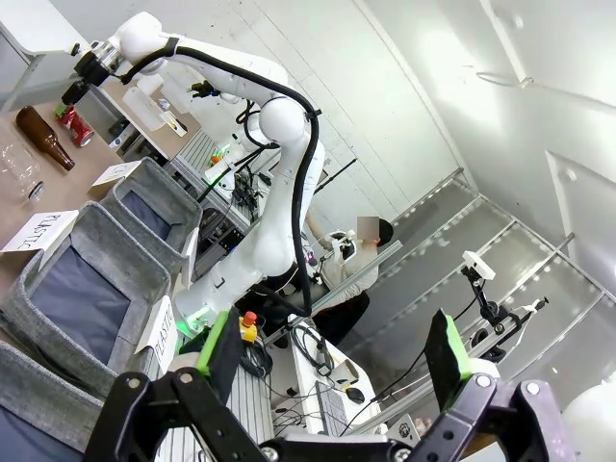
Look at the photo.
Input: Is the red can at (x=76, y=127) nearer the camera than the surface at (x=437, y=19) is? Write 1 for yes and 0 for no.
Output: 1
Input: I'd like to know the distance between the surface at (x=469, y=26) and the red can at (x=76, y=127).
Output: 2.54 m
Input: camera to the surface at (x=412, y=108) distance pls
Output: 3.81 m
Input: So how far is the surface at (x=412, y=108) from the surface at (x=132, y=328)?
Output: 3.97 m
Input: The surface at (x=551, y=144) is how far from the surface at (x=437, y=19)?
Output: 1.34 m
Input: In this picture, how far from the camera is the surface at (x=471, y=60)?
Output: 2.35 m
